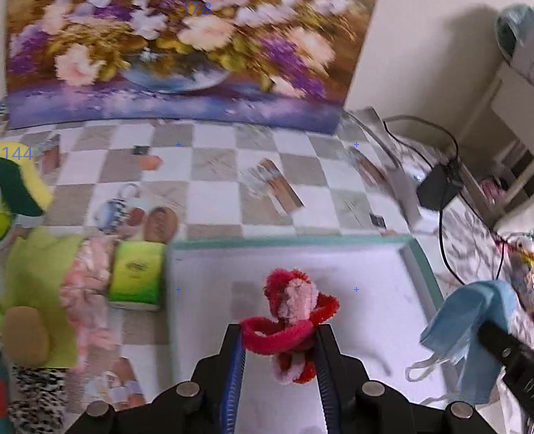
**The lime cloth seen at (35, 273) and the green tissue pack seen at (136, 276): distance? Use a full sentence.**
The 3D distance between the lime cloth seen at (35, 273) and the green tissue pack seen at (136, 276) comes to 9.5 centimetres.

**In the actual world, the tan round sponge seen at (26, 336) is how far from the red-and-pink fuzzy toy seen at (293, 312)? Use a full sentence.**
Between the tan round sponge seen at (26, 336) and the red-and-pink fuzzy toy seen at (293, 312), the distance is 21.4 centimetres.

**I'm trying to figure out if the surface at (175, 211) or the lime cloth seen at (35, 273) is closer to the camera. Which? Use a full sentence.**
Comparing how far the surface at (175, 211) and the lime cloth seen at (35, 273) are from the camera, the nearer is the lime cloth seen at (35, 273).

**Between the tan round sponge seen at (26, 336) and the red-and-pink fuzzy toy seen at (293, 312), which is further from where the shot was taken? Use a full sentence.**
Of the red-and-pink fuzzy toy seen at (293, 312) and the tan round sponge seen at (26, 336), the more remote from the camera is the tan round sponge.

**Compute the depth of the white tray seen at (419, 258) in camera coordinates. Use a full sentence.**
Measured from the camera, the white tray seen at (419, 258) is 33.8 centimetres away.

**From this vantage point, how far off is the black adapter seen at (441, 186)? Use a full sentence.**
The camera depth at the black adapter seen at (441, 186) is 35.9 centimetres.

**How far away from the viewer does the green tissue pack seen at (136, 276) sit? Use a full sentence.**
Relative to the camera, the green tissue pack seen at (136, 276) sits at a depth of 24.8 centimetres.

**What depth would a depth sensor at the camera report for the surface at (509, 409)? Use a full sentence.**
From where the picture was taken, the surface at (509, 409) is about 24.0 centimetres away.

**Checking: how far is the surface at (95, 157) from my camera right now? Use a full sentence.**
In camera coordinates, the surface at (95, 157) has a depth of 36.3 centimetres.

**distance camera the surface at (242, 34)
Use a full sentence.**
From where the picture was taken, the surface at (242, 34) is about 38.3 centimetres away.

